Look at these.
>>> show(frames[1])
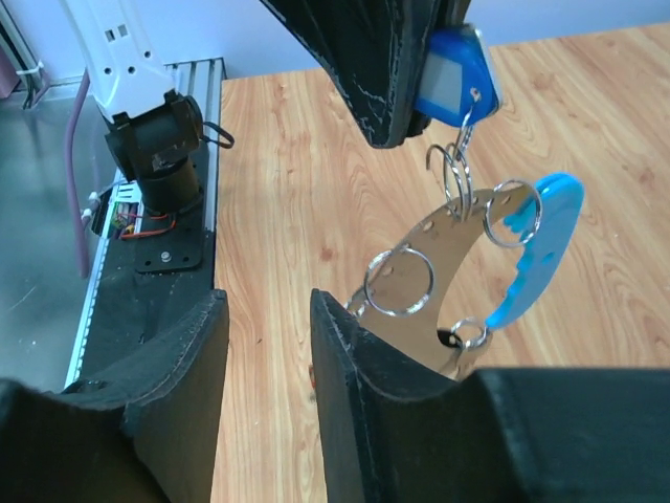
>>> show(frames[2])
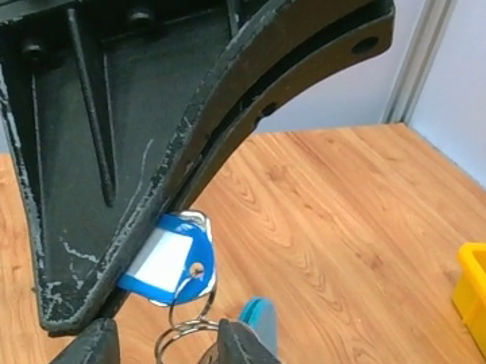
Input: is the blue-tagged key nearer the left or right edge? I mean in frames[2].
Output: left
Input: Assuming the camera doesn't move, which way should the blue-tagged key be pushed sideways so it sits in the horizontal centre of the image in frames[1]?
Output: left
